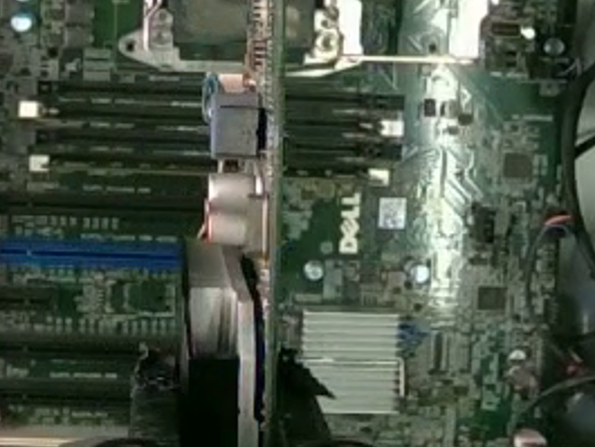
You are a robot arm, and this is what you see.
Can you tell how much farther the camera is from the spot at (358,59) than from the spot at (212,427)? [meters] Just the number.
=> 0.235
Can you tell how much farther the camera is from the spot at (434,178) than from the spot at (225,297)? [meters] Just the number.
=> 0.247
Could you estimate how far the spot at (162,311) is from the camera? [meters] Just the number.
=> 0.380
